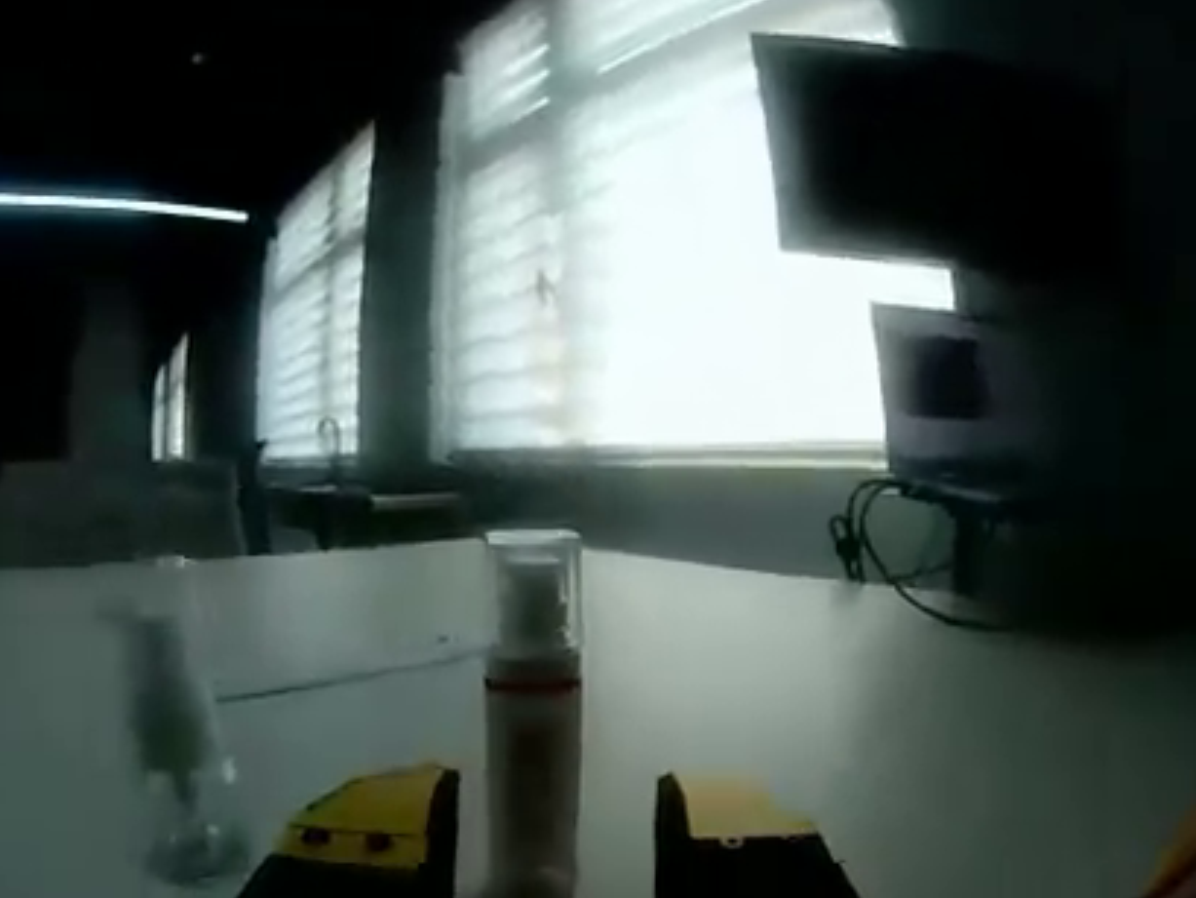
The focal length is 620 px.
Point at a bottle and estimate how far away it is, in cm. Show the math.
Position in the image: (533, 665)
Opposite edges: (489, 721), (580, 721)
Size in pixels = 580 − 489 = 91 px
Real size ≈ 2.6 cm
Distance = focal length × real size / size in pixels = 620 × 2.6 / 91 = 17.7 cm
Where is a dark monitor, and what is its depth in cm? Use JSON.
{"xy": [931, 156], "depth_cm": 62.7}
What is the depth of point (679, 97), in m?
1.339
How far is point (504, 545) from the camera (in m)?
0.179
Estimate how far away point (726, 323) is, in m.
1.311
